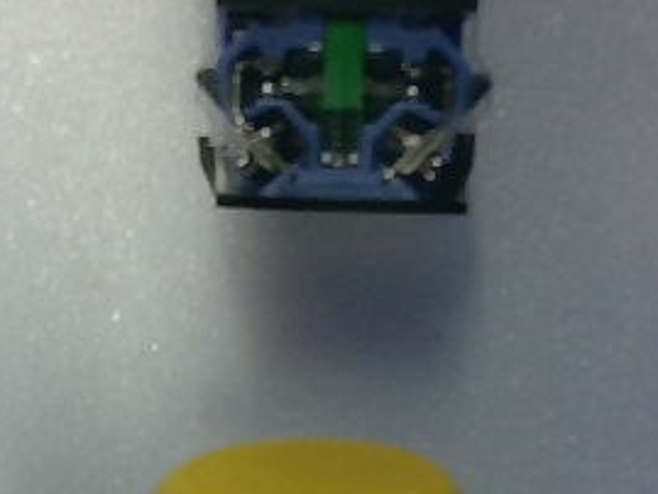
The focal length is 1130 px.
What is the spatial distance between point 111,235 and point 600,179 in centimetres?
8.1

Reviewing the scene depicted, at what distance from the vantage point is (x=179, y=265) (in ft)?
0.611

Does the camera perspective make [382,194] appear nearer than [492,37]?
Yes

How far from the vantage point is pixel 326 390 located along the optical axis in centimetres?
18.8

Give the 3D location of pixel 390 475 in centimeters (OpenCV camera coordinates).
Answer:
(0.8, 3.2, 15.6)

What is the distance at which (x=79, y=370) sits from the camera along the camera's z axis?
18.6cm

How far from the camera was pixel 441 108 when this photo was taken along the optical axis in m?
0.155

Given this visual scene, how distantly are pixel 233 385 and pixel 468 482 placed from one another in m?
0.043

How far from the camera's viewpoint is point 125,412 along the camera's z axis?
0.612ft

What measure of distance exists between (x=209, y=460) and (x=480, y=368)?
0.052 metres

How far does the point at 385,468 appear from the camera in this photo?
0.159m

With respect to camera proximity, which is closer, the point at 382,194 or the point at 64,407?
the point at 382,194

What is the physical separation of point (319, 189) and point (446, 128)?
0.019 metres

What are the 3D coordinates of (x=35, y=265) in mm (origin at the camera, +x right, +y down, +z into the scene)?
(-49, 3, 185)

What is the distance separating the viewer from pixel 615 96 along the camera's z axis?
0.189 m

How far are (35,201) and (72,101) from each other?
0.057ft

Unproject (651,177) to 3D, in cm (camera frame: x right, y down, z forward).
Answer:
(5.2, -1.1, 19.0)

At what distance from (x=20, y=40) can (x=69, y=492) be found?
0.075 metres

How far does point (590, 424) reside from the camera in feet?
0.626

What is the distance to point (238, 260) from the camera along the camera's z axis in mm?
187
